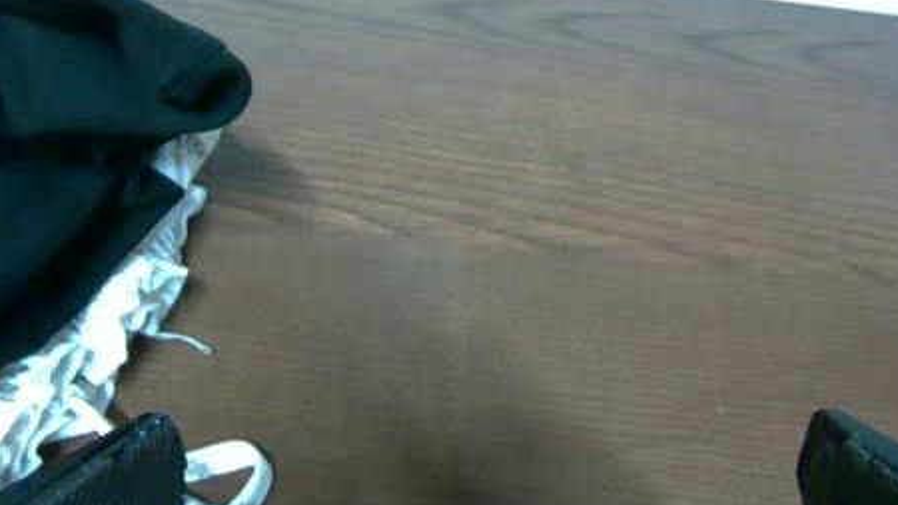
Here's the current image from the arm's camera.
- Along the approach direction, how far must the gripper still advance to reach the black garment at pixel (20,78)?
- That'd be 12.0 centimetres.
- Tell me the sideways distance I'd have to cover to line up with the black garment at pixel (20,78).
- Something like 13.7 centimetres left.
